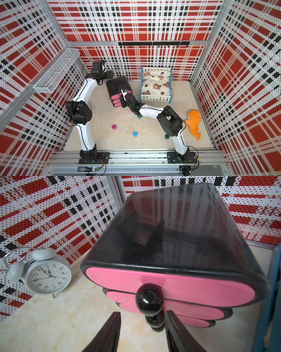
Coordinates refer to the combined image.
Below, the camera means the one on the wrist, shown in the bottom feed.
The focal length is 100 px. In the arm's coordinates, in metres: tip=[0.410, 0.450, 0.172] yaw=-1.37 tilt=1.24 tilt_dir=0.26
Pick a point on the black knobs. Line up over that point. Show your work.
Black knobs: pixel (149, 299)
Going straight down, the gripper lands at: (156, 343)
Gap right in the image ≈ 0.010 m, ignoring height (the point only appears left of the landing spot because of the viewpoint)
Gap up in the image ≈ 0.014 m
Image right, in the arm's axes = (cos(yaw), sin(yaw)) = (cos(-1.37), sin(-1.37)) = (0.199, -0.980)
Image up, in the arm's axes = (-sin(yaw), cos(yaw)) = (0.980, 0.199)
Move = gap right × image right + gap up × image up = 0.010 × (0.199, -0.980) + 0.014 × (0.980, 0.199) = (0.016, -0.007) m
Target = tip + move = (0.410, 0.450) + (0.016, -0.007) = (0.426, 0.443) m
Distance to move = √(0.016² + (-0.007)²) = 0.017 m
Lined up before the move (within 0.02 m)? 0.017 < 0.02, so yes
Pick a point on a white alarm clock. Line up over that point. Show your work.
White alarm clock: pixel (47, 276)
Going straight down, the gripper lands at: (156, 343)
Gap right in the image ≈ -0.300 m
Gap up in the image ≈ 0.144 m
Image right, in the arm's axes = (cos(yaw), sin(yaw)) = (cos(-1.37), sin(-1.37)) = (0.199, -0.980)
Image up, in the arm's axes = (-sin(yaw), cos(yaw)) = (0.980, 0.199)
Move = gap right × image right + gap up × image up = -0.300 × (0.199, -0.980) + 0.144 × (0.980, 0.199) = (0.081, 0.323) m
Target = tip + move = (0.410, 0.450) + (0.081, 0.323) = (0.491, 0.773) m
Distance to move = √(0.081² + 0.323²) = 0.333 m
Lined up before the move (within 0.02 m)? 0.333 ≥ 0.02, so no
